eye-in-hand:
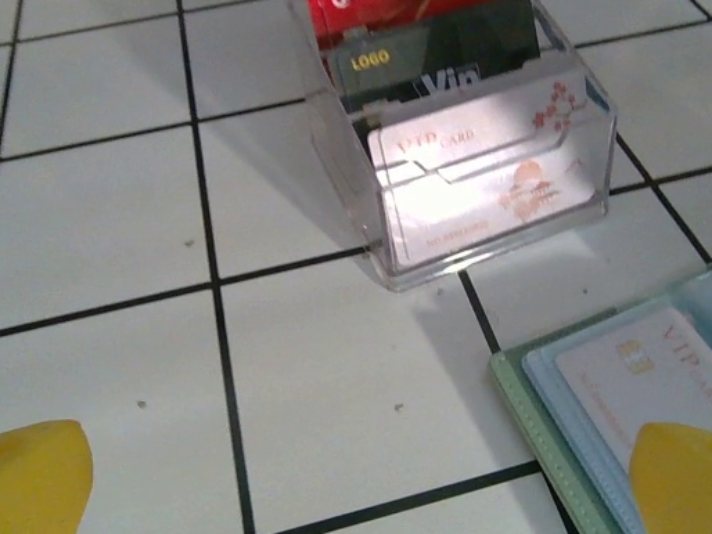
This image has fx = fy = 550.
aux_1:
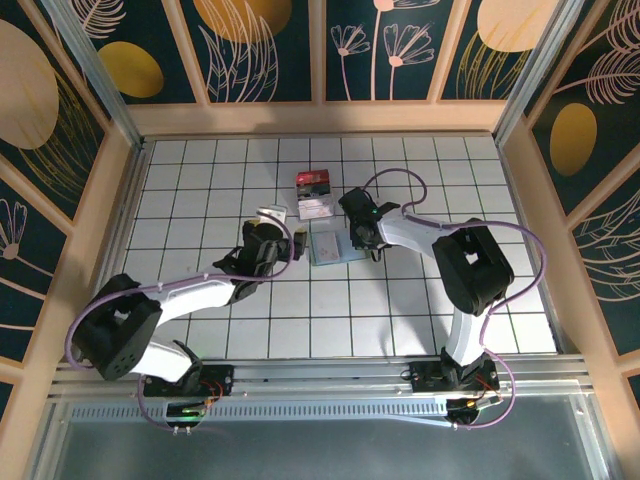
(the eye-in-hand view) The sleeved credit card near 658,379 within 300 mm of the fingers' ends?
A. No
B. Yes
B
